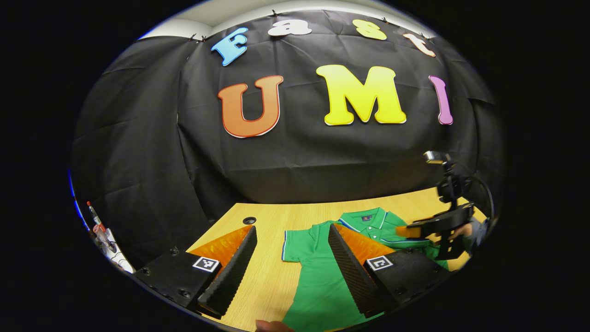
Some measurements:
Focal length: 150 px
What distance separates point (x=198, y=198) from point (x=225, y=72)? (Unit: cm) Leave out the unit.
75.1
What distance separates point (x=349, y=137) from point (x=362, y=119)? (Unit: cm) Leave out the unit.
9.8
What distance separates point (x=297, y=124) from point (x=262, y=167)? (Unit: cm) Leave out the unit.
24.0
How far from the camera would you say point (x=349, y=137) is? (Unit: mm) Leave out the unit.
508
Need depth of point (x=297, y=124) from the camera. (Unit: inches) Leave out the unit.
20.7
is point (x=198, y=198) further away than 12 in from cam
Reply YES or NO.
YES.
